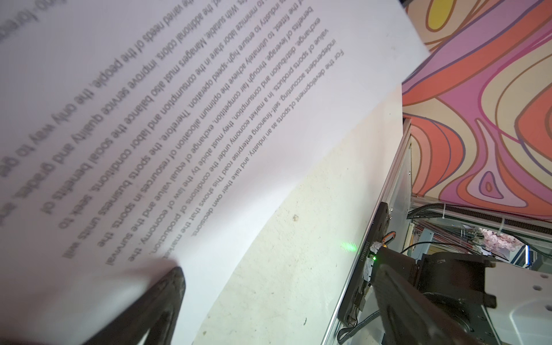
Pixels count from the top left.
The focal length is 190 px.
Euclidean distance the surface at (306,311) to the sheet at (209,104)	214 mm
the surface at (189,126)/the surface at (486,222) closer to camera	The surface at (189,126)
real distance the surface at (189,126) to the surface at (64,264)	64 mm
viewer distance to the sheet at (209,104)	94 mm
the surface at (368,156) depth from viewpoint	271 mm
